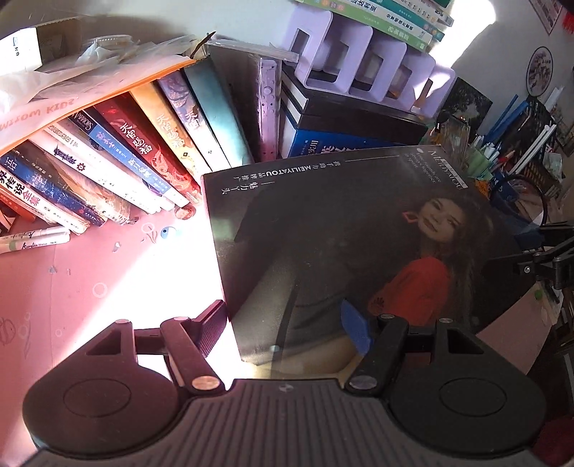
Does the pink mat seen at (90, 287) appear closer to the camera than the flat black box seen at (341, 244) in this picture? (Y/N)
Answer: N
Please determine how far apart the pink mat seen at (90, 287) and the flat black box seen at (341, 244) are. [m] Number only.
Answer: 0.264
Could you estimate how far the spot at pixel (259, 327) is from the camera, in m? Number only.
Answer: 0.149
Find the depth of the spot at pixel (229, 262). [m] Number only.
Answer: 0.172
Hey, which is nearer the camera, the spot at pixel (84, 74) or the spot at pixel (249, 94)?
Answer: spot at pixel (84, 74)
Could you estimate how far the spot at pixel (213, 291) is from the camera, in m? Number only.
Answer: 0.284
